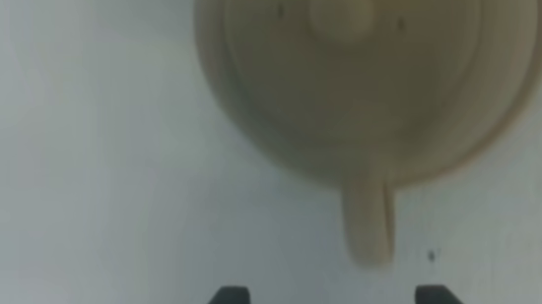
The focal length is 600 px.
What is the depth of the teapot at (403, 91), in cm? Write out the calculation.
True size ≈ 10.8 cm
Edge pixels: (213, 91), (528, 91)
Size in pixels = 528 − 213 = 315 px
Distance from the camera = focal length × true size / size in pixels = 600 × 10.8 / 315 = 20.6 cm
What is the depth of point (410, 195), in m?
0.21
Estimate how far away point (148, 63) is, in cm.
21.9
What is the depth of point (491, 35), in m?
0.20
